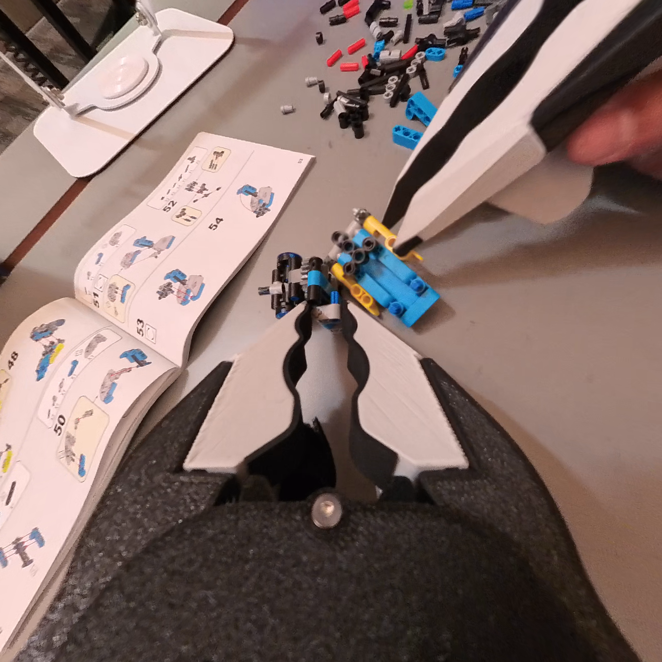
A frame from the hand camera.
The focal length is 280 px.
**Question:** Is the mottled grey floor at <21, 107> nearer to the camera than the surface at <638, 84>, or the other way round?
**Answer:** The surface at <638, 84>.

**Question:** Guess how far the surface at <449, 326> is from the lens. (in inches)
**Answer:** 6.1 inches.

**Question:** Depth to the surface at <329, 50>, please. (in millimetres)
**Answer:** 252 millimetres.

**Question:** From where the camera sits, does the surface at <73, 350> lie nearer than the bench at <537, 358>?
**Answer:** No.

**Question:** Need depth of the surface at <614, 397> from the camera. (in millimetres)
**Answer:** 127 millimetres.

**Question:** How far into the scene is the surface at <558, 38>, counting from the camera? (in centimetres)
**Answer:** 8.8 centimetres.

